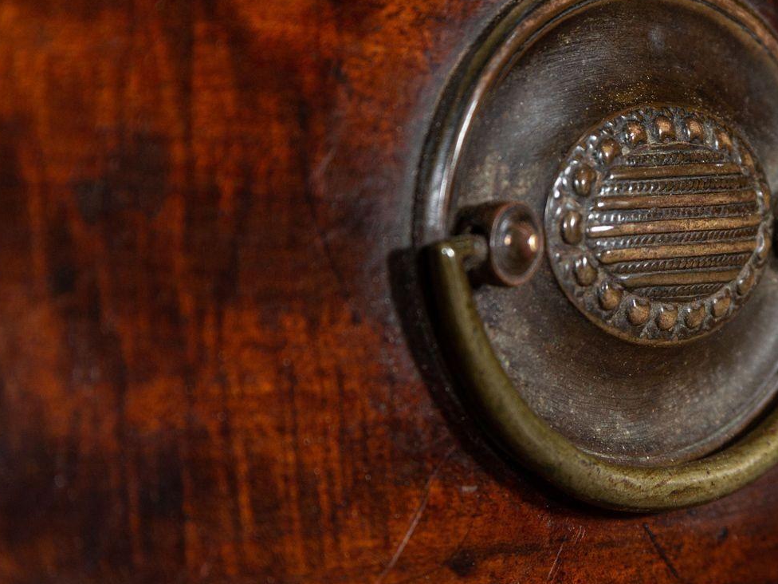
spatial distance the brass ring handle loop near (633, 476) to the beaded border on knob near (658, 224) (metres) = 0.028
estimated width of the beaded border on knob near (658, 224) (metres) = 0.027
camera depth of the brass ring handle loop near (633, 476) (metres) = 0.218
